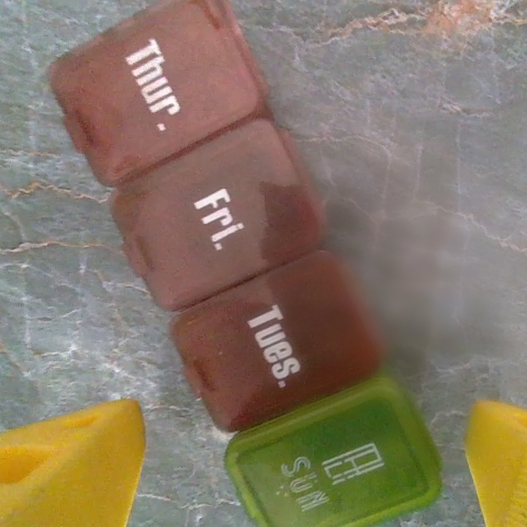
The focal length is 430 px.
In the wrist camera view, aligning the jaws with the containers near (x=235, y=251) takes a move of 11 mm left and 44 mm up.
